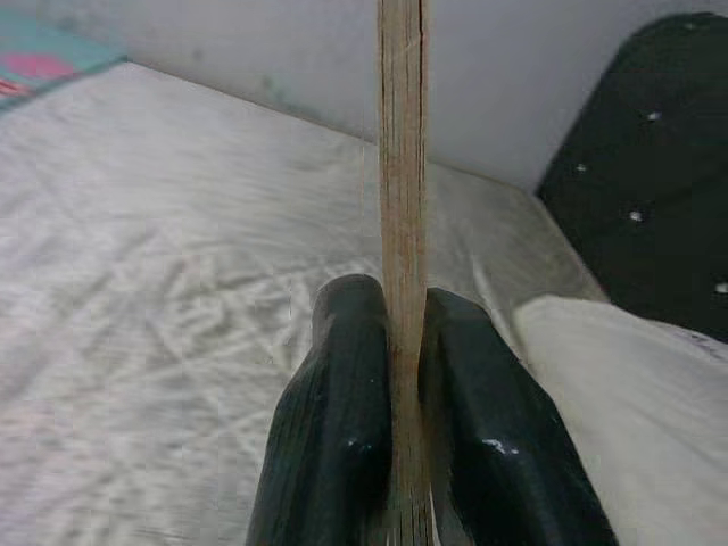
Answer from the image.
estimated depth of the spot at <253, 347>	55.8cm
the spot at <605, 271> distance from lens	100.3cm
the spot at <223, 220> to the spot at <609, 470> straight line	62.5cm
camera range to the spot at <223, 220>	74.7cm
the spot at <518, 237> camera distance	107.1cm
